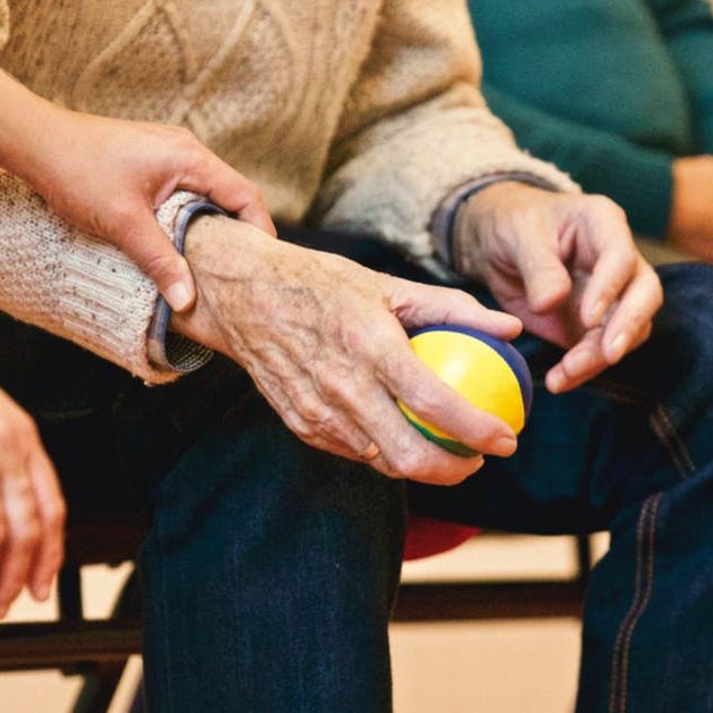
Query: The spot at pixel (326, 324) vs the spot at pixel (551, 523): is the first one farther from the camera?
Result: nope
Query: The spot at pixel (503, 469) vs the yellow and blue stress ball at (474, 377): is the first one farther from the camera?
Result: yep
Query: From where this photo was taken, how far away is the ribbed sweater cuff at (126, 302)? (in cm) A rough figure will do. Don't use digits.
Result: ninety-two centimetres
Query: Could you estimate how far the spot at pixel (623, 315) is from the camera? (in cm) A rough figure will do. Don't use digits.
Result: ninety-seven centimetres
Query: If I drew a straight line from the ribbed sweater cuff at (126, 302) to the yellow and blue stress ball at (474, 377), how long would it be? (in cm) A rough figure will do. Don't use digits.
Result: eighteen centimetres
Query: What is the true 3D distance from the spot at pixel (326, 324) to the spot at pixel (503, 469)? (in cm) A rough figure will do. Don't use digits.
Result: twenty-one centimetres
